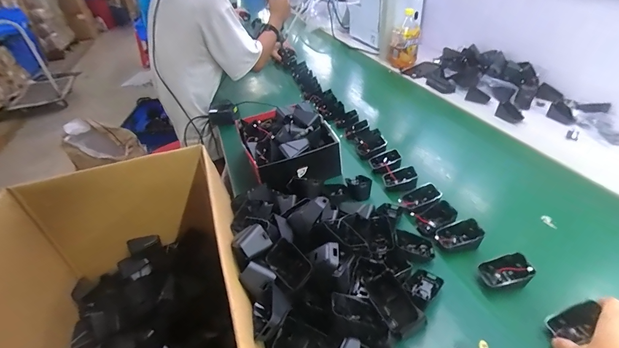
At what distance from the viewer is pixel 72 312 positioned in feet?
2.292

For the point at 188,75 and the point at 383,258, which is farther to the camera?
the point at 188,75

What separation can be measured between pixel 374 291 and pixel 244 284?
0.577 feet

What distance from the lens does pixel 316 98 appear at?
108.8 centimetres

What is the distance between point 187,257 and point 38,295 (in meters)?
0.288

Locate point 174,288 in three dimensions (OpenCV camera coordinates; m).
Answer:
(-0.297, 0.253, 0.711)

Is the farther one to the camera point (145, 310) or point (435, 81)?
point (435, 81)

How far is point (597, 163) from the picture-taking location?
2.334 ft

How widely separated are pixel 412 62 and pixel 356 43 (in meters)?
0.615

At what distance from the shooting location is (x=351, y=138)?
86.1 centimetres

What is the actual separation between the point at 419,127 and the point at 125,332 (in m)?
1.455

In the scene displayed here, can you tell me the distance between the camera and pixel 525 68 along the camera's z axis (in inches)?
39.06

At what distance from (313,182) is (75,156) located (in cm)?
124.4

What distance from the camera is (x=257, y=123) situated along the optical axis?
2.500 ft

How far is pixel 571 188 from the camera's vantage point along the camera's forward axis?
673 mm

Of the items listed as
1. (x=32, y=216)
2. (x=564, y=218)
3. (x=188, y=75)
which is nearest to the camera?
(x=32, y=216)

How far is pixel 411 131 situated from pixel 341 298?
1408mm

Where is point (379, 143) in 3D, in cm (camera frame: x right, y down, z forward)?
(16.9, -7.4, 77.8)

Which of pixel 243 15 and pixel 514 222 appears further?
pixel 243 15

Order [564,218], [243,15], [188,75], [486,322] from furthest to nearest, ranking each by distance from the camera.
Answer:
[243,15], [188,75], [564,218], [486,322]

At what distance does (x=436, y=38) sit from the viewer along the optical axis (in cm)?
134.9

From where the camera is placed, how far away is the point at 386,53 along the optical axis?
131.5cm

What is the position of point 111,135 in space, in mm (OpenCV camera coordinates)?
(-944, -182, 1536)
